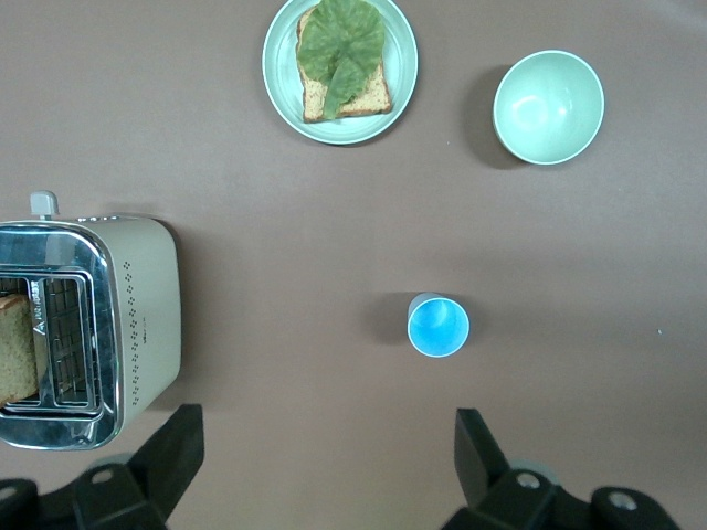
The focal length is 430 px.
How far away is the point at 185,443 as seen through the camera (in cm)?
13.8

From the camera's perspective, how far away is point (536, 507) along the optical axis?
97 mm

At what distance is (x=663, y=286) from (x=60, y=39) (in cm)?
89.9

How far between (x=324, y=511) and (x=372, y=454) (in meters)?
0.125

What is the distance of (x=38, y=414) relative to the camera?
0.461 meters

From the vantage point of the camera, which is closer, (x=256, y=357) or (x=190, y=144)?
(x=190, y=144)

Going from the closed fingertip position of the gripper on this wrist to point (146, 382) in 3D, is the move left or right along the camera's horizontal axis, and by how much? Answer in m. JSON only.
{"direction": "left", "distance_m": 0.243}

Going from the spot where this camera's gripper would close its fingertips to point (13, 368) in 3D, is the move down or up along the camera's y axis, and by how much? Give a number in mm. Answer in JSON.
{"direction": "down", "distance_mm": 40}

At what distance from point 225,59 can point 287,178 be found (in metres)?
0.176

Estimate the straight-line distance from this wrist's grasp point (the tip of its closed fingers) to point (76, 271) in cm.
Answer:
38.9

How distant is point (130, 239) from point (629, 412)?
2.397 feet

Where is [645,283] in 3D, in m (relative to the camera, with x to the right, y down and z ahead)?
(0.413, 0.019, 0.608)

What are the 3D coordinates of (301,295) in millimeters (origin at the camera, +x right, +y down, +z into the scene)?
(-80, 37, 617)

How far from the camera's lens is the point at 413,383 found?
63.6cm

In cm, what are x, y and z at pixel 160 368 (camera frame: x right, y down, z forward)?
(-25.4, 12.7, 55.1)

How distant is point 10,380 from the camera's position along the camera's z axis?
1.435ft

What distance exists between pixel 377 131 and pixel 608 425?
55.3 centimetres

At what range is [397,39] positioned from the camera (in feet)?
1.819

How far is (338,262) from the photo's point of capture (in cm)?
60.9

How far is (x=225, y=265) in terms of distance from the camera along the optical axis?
2.005 feet

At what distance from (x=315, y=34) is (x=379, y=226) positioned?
25.9cm

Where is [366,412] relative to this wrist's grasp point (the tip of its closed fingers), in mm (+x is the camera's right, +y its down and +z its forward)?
(24, 153, 480)

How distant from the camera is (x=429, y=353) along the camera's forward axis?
1.785ft
